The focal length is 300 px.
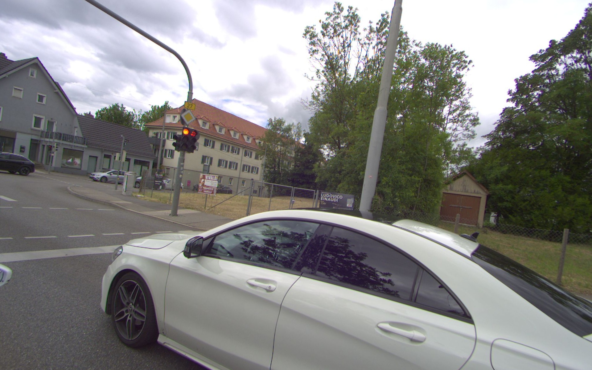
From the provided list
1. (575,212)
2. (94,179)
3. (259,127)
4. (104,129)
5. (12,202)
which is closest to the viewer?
(12,202)

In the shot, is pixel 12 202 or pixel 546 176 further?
pixel 546 176

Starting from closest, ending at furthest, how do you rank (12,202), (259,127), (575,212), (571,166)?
(12,202) → (575,212) → (571,166) → (259,127)

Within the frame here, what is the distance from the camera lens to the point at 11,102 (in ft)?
110

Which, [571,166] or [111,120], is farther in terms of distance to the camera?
[111,120]

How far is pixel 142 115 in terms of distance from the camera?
2323 inches

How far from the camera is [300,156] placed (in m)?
46.8

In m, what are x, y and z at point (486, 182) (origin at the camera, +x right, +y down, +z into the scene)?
(13.08, -0.70, 21.06)

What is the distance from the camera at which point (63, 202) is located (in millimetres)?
11535

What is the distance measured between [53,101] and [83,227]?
3939cm

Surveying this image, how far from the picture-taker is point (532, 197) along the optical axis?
65.6 feet

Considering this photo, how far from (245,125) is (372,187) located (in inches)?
2339

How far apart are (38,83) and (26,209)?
36.5 metres

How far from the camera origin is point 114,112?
48.8m

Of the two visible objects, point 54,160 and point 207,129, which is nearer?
point 54,160

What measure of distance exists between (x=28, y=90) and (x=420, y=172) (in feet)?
142

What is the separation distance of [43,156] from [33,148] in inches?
63.6

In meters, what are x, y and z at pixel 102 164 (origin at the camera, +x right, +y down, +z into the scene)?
(-24.54, -3.48, 38.32)

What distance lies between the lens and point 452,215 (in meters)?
22.0

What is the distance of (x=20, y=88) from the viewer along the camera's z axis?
3387 cm

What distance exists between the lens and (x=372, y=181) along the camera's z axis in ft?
31.1

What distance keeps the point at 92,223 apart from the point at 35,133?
124ft

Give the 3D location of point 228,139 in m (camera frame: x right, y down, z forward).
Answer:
(-12.74, -9.58, 55.90)
